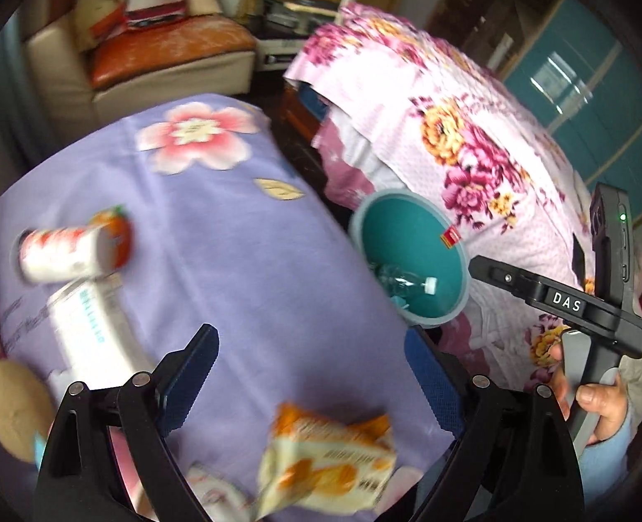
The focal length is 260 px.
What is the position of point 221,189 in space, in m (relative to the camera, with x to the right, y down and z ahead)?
(-0.103, -0.075, 0.244)

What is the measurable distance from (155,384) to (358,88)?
608 millimetres

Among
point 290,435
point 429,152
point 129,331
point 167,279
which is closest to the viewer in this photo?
point 290,435

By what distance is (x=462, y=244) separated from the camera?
16.50 inches

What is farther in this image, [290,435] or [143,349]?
[143,349]

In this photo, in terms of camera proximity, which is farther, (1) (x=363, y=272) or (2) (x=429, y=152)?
(2) (x=429, y=152)

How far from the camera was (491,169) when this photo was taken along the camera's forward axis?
0.376 m

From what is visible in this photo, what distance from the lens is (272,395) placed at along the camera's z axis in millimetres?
187

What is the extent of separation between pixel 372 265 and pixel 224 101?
1.340 ft

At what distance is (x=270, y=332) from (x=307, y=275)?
64mm

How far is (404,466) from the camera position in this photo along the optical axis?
0.609 ft

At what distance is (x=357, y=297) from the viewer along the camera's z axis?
248 millimetres

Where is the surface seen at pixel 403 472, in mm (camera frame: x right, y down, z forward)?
(86, 213, 182)

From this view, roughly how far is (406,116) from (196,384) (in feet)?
1.768

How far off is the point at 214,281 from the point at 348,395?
0.156 m

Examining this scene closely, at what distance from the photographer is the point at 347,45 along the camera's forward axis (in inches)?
17.52

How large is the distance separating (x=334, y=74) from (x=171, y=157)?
17.82 inches

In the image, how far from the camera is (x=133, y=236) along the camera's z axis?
7.86 inches

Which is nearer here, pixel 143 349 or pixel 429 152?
pixel 143 349

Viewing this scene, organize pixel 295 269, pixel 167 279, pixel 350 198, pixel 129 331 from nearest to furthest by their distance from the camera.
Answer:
pixel 129 331
pixel 167 279
pixel 295 269
pixel 350 198

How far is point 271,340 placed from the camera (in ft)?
0.677

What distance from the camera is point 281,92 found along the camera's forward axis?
1.128 metres

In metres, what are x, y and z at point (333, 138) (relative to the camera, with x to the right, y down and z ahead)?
(0.035, -0.324, 0.624)
